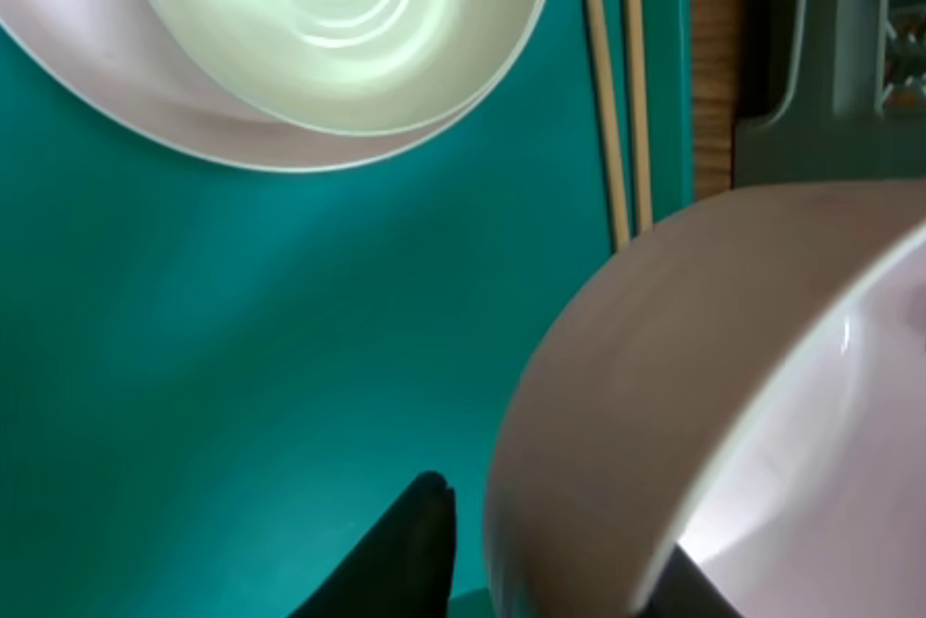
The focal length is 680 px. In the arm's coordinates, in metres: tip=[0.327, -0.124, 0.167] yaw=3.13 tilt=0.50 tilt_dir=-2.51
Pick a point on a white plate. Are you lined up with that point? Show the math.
White plate: at (44, 38)
Spot straight below the gripper: (514, 505)
Error right in the picture: about -0.080 m
Error up in the picture: about 0.080 m
Picture right, in the arm's axes = (cos(yaw), sin(yaw)) = (cos(3.13), sin(3.13)) = (-1.000, 0.012)
Picture up, in the arm's axes = (-sin(yaw), cos(yaw)) = (-0.012, -1.000)
Move = error right * picture right + error up * picture up = -0.080 * (-1.000, 0.012) + 0.080 * (-0.012, -1.000) = (0.079, -0.081) m
Goal = tip + move = (0.327, -0.124) + (0.079, -0.081) = (0.406, -0.205) m
Distance to move = sqrt(0.079^2 + (-0.081)^2) = 0.113 m
Lined up (within 0.02 m)? 0.113 >= 0.02, so no
